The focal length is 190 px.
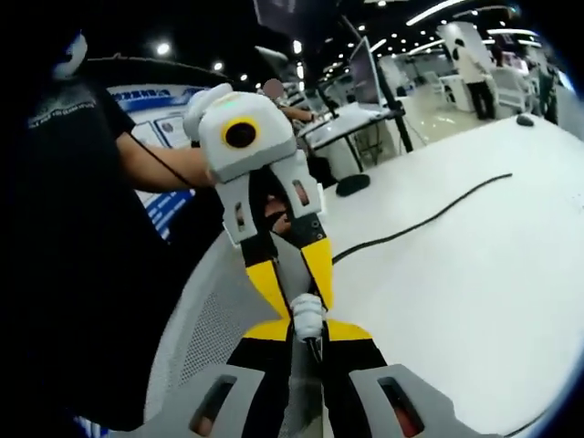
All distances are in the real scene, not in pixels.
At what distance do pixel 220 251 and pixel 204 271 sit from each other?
41 mm

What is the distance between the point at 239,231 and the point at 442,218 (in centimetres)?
32.3

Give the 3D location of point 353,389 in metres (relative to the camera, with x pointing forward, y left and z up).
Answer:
(0.044, -0.017, -0.052)

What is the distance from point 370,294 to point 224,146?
252 mm

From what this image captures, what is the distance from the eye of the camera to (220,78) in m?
2.372

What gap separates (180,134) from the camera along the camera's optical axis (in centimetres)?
162.0

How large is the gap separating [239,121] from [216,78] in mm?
3515

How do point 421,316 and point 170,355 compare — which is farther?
point 421,316

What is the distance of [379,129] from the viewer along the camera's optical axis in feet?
5.941

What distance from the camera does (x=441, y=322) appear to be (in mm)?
161

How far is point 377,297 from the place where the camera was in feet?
0.788

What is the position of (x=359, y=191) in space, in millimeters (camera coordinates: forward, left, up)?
(482, -155, 92)

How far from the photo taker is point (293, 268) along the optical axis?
33.7cm

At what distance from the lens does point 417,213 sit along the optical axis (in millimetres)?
316

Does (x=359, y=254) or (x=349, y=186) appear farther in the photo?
(x=349, y=186)

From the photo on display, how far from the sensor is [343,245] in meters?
0.359

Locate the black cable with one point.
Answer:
[315,348]

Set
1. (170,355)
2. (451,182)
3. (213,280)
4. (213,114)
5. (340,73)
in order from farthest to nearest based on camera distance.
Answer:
(340,73) > (451,182) > (213,280) > (170,355) > (213,114)
